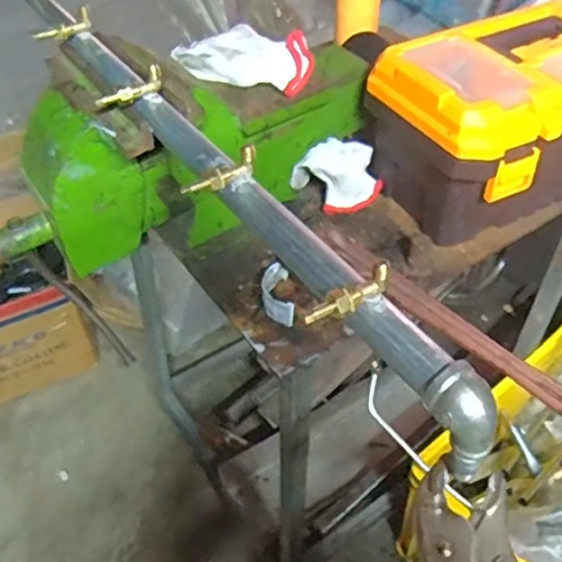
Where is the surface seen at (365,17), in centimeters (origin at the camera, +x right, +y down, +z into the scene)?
(13.5, -42.0, 102.2)

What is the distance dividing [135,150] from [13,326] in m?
0.925

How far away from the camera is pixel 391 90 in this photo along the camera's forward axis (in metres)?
0.732

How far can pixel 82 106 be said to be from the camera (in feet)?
2.079

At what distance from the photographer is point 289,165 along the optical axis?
0.813m

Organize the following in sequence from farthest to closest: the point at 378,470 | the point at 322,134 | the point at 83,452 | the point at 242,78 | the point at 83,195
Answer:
the point at 83,452, the point at 378,470, the point at 322,134, the point at 242,78, the point at 83,195

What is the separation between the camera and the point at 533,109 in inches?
26.96

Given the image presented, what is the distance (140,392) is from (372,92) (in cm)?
99.4

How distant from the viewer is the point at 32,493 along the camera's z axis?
4.382 feet

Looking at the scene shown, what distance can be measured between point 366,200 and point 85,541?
875mm

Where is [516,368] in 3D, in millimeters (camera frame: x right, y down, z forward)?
(245, 91, 676)

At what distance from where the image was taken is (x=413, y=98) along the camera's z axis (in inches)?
27.76

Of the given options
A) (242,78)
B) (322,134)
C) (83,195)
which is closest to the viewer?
(83,195)

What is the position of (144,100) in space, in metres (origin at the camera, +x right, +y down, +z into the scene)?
(-0.126, -0.168, 0.602)

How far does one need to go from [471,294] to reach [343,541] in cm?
73.4

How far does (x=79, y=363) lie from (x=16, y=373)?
0.131 metres

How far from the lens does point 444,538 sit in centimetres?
41.3

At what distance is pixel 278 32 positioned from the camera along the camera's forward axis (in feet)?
5.436

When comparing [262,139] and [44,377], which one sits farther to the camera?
[44,377]

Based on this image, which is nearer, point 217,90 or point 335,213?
point 217,90

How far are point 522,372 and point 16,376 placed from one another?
1.130 metres

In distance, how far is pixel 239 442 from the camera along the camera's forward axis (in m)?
1.417

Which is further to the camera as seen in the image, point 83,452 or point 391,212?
point 83,452
